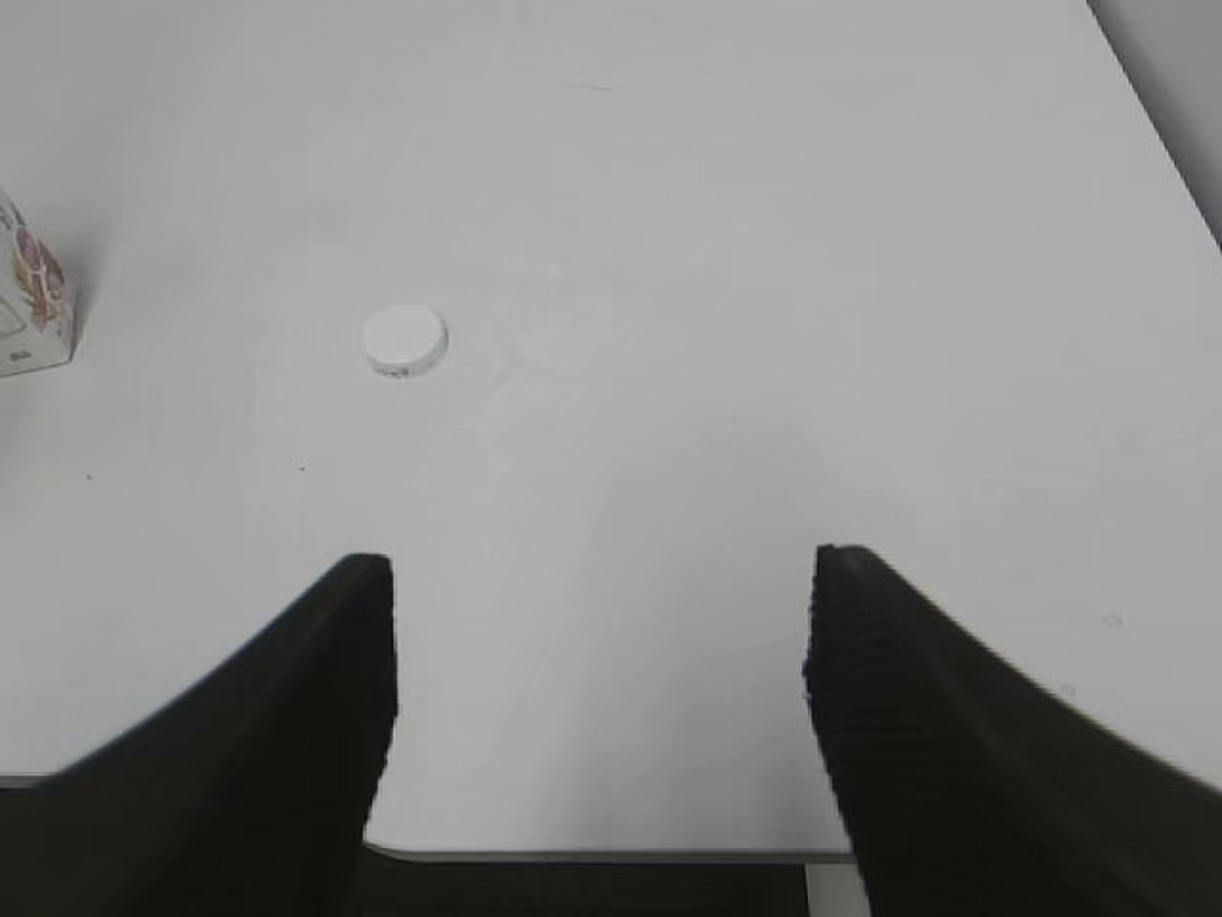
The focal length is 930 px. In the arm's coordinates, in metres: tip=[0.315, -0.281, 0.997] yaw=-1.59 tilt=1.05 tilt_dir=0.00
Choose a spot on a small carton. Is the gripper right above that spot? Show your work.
Small carton: pixel (35, 291)
Going straight down, the gripper lands at: (617, 906)
Gap right in the image: about -0.251 m
Gap up in the image: about 0.245 m
Image right, in the arm's axes = (cos(yaw), sin(yaw)) = (cos(-1.59), sin(-1.59)) = (-0.019, -1.000)
Image up, in the arm's axes = (-sin(yaw), cos(yaw)) = (1.000, -0.019)
Move = gap right * image right + gap up * image up = -0.251 * (-0.019, -1.000) + 0.245 * (1.000, -0.019) = (0.250, 0.246) m
Goal = tip + move = (0.315, -0.281) + (0.250, 0.246) = (0.565, -0.035) m
Length of the move = sqrt(0.250^2 + 0.246^2) = 0.351 m
Lined up (within 0.02 m)? 0.351 >= 0.02, so no
